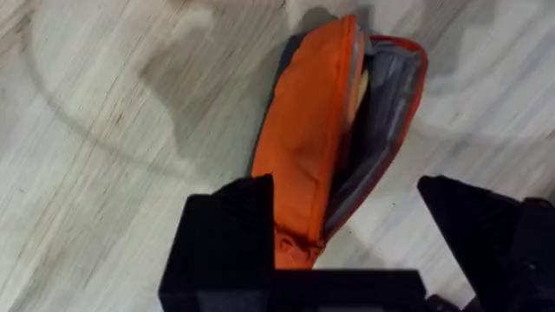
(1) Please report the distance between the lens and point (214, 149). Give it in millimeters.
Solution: 286 mm
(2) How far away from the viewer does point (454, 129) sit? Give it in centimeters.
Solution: 34 cm
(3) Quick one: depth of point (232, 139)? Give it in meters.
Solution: 0.29 m
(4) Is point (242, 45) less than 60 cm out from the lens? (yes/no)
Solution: yes
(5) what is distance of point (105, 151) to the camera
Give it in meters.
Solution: 0.27 m
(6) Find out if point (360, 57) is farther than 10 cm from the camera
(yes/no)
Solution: yes
